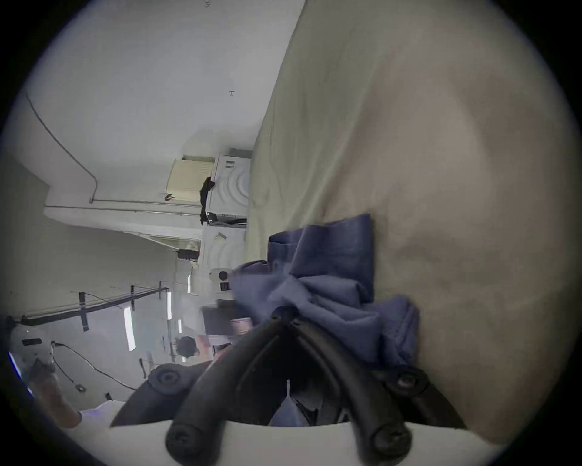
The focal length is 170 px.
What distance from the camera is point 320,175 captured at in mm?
147

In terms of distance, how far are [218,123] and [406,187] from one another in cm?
150.9

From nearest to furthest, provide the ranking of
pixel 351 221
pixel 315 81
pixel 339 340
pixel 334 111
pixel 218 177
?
1. pixel 339 340
2. pixel 351 221
3. pixel 334 111
4. pixel 315 81
5. pixel 218 177

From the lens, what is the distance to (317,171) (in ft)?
0.49

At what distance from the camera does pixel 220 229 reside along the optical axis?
124.1cm

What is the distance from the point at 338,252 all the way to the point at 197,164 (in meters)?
1.82

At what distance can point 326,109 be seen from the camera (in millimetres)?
134

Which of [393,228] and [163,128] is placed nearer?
[393,228]

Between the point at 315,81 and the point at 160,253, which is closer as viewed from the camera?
the point at 315,81

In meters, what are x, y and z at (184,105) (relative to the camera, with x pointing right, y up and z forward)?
(-0.786, 0.939, 0.876)

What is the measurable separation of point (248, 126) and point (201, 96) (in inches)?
18.22

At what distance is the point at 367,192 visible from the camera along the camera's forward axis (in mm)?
92

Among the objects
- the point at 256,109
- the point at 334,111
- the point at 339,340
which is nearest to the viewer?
the point at 339,340

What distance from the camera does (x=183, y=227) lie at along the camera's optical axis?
1918mm

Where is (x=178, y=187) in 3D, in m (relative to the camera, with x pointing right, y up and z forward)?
(-1.063, 0.430, 1.377)

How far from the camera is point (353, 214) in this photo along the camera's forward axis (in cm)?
10.5

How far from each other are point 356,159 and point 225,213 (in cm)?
130.5

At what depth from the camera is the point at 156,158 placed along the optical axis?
1.42m

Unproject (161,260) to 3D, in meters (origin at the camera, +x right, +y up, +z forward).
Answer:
(-2.847, -0.587, 3.064)

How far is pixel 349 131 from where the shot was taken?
104mm

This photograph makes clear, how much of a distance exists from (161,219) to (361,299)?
2.47 meters

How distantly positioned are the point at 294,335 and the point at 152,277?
424.4cm

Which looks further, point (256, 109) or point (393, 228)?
point (256, 109)
